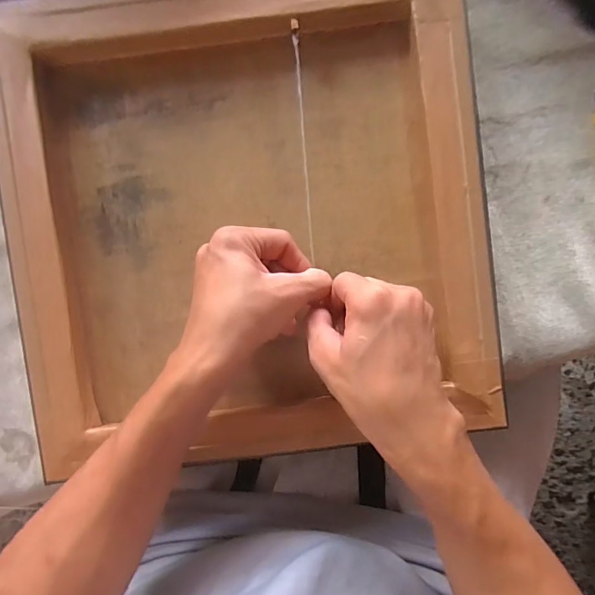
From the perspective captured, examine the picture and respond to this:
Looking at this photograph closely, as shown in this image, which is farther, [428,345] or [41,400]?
[41,400]

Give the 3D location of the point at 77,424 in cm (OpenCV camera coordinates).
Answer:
(-15.6, 9.1, 30.6)

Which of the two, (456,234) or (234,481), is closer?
(456,234)

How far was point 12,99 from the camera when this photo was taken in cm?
32.4

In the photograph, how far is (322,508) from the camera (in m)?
0.356

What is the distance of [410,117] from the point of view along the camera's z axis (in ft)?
1.133

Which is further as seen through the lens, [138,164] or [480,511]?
[138,164]

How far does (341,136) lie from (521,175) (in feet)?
0.466

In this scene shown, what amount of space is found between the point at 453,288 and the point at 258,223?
0.150m

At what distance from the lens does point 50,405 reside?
307 mm

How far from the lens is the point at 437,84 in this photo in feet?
1.070

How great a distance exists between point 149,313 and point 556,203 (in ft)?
1.050

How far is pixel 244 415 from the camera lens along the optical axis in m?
0.314

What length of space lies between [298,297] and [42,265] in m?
0.184

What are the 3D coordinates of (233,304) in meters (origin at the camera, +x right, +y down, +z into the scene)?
(-0.037, 0.005, 0.259)

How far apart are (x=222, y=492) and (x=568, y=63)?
17.33 inches

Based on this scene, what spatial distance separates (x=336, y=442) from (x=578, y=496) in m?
1.076

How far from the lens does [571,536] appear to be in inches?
41.93

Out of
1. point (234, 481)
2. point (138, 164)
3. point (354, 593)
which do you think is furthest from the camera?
point (234, 481)

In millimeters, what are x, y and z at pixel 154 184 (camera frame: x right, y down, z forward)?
(-106, -81, 341)

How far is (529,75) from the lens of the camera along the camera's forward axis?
1.176 feet

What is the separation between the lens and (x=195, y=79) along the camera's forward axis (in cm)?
34.9

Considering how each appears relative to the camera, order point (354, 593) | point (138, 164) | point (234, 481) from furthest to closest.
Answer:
1. point (234, 481)
2. point (138, 164)
3. point (354, 593)
